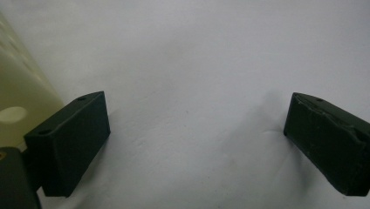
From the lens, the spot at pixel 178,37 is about 12.4 cm away.
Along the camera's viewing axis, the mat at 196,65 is 11.5 cm out.
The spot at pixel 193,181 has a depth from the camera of 8.8 cm.
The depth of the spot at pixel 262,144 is 9.6 cm.
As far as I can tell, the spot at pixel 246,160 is 9.2 cm from the camera.
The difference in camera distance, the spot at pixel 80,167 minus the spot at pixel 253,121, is -3.2 cm.
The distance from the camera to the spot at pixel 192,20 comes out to 13.1 cm.
